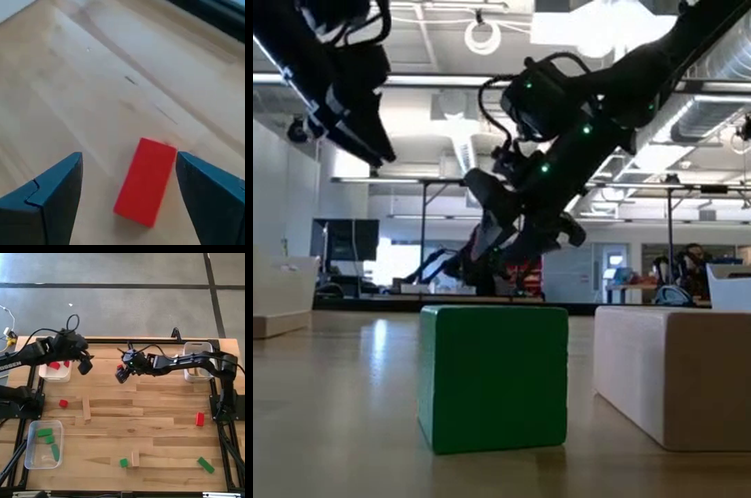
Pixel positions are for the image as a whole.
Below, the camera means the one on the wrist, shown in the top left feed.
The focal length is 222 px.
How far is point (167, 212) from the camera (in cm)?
16.6
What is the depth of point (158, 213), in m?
0.17
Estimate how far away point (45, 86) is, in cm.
23.2
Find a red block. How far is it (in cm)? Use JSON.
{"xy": [147, 180], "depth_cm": 16.5}
